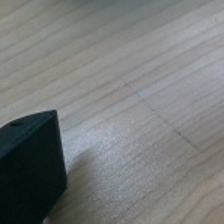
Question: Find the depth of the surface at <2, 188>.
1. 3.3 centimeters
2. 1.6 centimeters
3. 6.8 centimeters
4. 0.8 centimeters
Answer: 3

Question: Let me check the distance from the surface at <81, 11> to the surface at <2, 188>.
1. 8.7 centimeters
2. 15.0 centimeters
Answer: 1

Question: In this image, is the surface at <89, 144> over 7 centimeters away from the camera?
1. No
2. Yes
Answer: 2

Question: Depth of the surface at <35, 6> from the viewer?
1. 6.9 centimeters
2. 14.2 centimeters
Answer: 2

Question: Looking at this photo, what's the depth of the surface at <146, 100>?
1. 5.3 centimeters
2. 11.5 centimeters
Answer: 2

